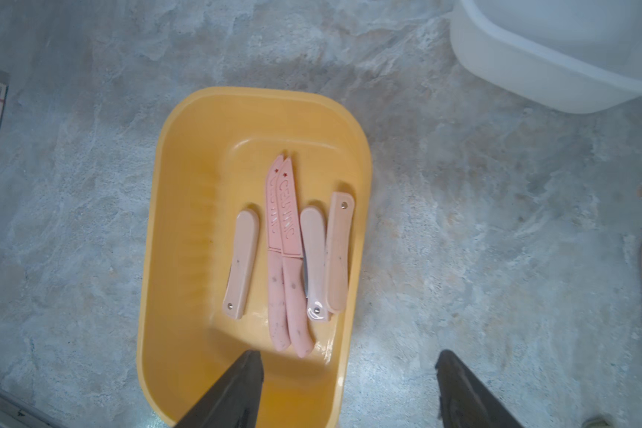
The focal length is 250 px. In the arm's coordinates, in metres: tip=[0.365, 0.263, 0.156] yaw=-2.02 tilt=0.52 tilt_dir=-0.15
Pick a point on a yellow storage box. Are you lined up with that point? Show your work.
Yellow storage box: at (185, 213)
Spot straight below the gripper: (374, 279)
Offset right in the picture ≈ -0.164 m
Offset up in the picture ≈ 0.055 m
Picture right, in the arm's axes = (cos(yaw), sin(yaw)) = (cos(-2.02), sin(-2.02)) = (-0.434, -0.901)
Picture up, in the arm's axes = (-sin(yaw), cos(yaw)) = (0.901, -0.434)
Move = offset right × picture right + offset up × picture up = -0.164 × (-0.434, -0.901) + 0.055 × (0.901, -0.434) = (0.121, 0.124) m
Target = tip + move = (0.365, 0.263) + (0.121, 0.124) = (0.486, 0.387) m
Length of the move = √(0.121² + 0.124²) = 0.173 m
Lined up (within 0.02 m)? 0.173 ≥ 0.02, so no
